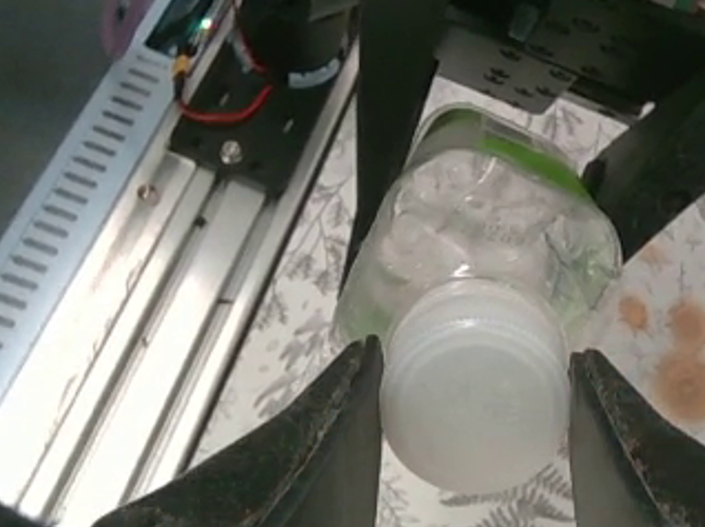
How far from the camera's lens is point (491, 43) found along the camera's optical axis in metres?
0.234

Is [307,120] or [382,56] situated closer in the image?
[382,56]

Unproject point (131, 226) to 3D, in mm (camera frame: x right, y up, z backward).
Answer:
(-117, 20, -495)

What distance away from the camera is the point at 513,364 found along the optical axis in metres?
0.145

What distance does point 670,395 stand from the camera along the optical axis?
50.6 centimetres

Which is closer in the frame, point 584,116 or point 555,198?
point 555,198

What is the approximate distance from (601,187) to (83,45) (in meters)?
0.382

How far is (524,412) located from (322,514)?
67mm

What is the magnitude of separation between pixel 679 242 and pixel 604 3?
39.8cm

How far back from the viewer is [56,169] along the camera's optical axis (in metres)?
0.501

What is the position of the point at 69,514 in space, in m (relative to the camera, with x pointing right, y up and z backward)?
(-0.130, -0.117, -0.431)

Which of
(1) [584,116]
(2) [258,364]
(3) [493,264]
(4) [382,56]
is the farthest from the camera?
(1) [584,116]

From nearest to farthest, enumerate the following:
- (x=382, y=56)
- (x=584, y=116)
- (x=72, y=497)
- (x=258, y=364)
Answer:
(x=382, y=56) → (x=72, y=497) → (x=258, y=364) → (x=584, y=116)

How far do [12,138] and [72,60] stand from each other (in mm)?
60

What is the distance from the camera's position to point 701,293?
0.540 metres

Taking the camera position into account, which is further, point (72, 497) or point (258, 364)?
point (258, 364)

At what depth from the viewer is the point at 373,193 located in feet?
0.794

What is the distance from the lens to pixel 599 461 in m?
0.106

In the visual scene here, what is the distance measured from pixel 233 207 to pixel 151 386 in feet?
0.366

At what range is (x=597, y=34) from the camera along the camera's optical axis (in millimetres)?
205

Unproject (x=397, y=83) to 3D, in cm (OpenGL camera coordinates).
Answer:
(1.2, 4.4, -21.5)

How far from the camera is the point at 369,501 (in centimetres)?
12.3

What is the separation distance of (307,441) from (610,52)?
0.148 metres
